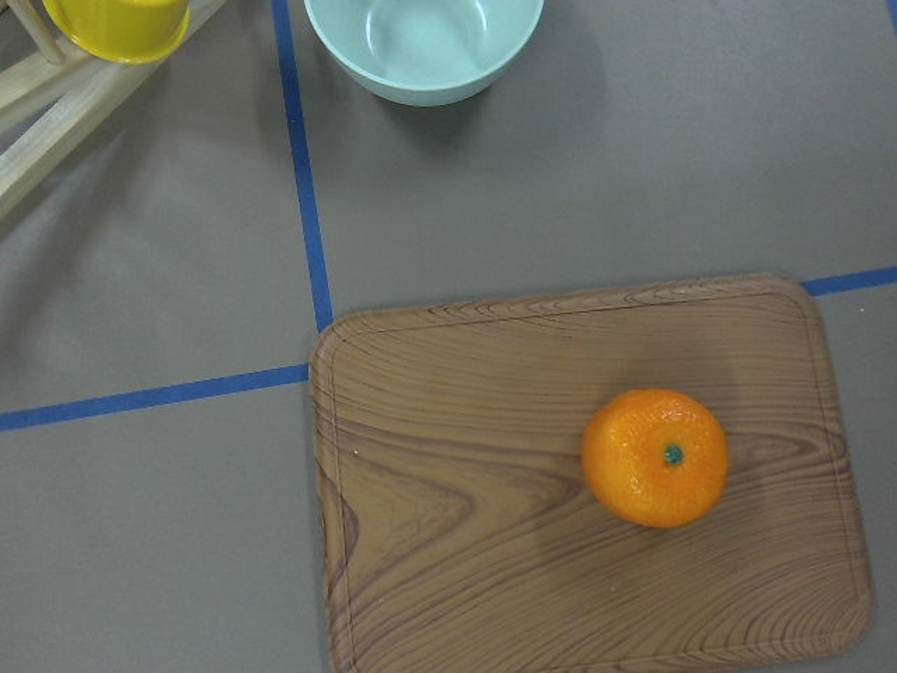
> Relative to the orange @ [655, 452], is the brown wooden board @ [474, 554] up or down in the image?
Down.
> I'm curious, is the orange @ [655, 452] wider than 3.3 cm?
Yes.
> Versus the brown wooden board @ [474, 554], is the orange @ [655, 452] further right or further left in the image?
Right.
